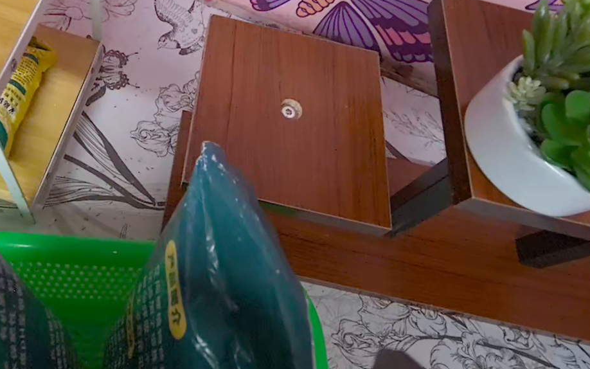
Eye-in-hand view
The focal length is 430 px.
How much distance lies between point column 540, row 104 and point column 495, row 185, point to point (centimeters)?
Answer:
about 4.8 cm
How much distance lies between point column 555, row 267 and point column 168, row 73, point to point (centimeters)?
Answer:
about 46.9 cm
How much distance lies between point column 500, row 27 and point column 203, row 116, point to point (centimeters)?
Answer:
about 21.3 cm
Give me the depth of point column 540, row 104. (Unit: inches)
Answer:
about 9.8 in
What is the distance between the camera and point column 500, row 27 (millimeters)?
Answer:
about 344 mm
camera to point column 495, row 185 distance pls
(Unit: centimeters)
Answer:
about 28.0 cm
